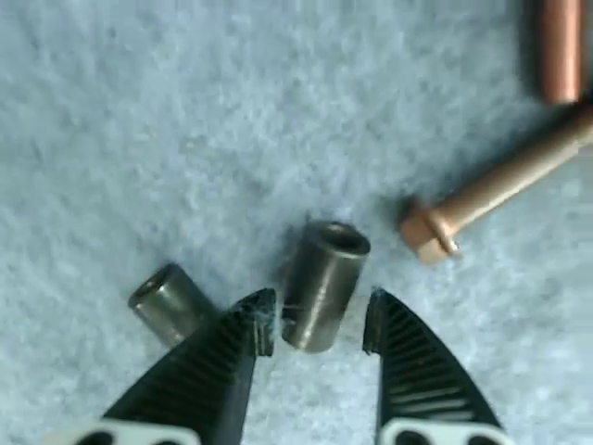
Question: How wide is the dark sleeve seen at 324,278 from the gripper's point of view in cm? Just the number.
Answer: 1.8

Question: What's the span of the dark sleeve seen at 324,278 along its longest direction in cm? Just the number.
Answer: 3.7

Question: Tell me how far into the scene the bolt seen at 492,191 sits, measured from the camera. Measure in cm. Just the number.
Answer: 10.2

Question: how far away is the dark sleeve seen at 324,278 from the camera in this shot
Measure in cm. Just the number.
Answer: 10.7

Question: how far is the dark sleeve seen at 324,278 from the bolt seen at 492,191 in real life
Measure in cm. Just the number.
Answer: 4.6

